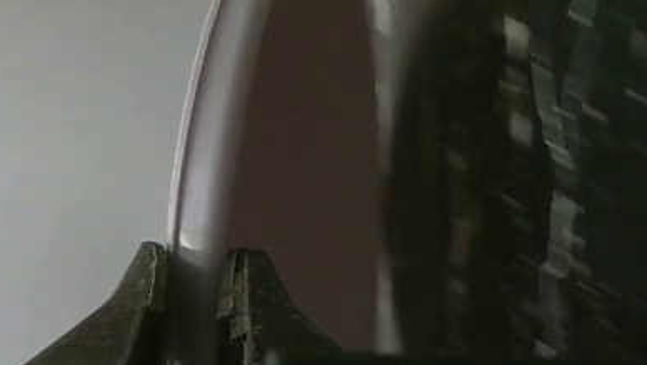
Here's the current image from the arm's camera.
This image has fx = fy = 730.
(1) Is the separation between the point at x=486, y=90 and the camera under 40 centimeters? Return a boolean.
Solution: True
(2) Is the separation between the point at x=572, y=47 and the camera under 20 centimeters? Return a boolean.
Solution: True
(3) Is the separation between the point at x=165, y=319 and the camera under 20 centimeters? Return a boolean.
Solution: True
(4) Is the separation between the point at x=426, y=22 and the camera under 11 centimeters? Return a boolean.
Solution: False
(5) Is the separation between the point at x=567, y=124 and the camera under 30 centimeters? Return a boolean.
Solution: True
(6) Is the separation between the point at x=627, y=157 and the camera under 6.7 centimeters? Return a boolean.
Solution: False
